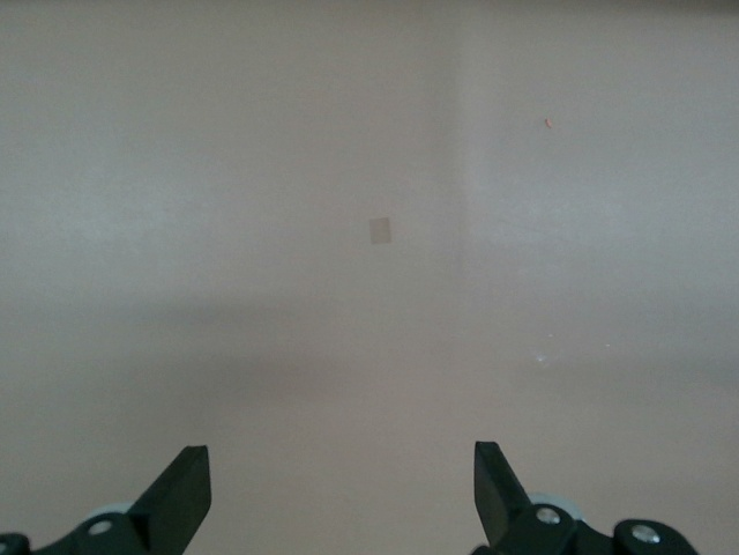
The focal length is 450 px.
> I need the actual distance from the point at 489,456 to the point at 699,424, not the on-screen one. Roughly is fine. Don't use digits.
five hundred fifty-six millimetres
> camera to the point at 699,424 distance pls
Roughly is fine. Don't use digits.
five hundred forty-one millimetres
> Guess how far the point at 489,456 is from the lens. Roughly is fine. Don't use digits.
one hundred thirty-seven millimetres
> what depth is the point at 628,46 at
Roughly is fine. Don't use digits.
five hundred nine millimetres
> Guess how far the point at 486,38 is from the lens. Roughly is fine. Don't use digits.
five hundred ten millimetres
